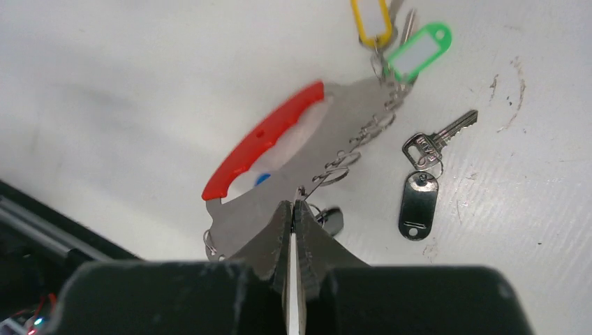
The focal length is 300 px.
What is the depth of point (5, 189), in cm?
33.2
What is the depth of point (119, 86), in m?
0.279
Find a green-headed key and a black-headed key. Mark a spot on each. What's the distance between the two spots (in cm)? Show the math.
Green-headed key: at (419, 45), depth ≈ 20.2 cm
Black-headed key: at (419, 204), depth ≈ 20.7 cm
Difference in the image plane ≈ 10.8 cm
Depth difference = 20.7 − 20.2 = 0.5 cm
Total distance = √(difference in the image plane² + depth difference²) = √(10.8² + 0.5²) = 10.8 cm
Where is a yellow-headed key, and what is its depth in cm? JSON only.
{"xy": [371, 19], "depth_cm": 21.0}
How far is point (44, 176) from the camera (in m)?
0.314
